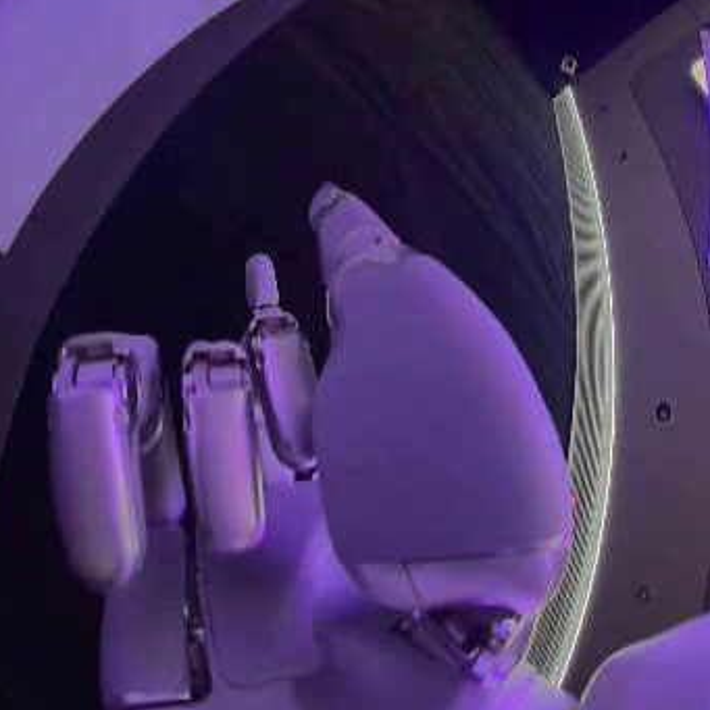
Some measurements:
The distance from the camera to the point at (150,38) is 112 mm.
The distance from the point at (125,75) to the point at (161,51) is 38 mm.
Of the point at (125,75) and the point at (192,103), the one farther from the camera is the point at (192,103).
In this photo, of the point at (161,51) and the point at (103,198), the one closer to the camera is the point at (161,51).
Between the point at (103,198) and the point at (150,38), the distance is 119 mm.
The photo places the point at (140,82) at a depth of 131 mm.
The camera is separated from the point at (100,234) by 178 mm.
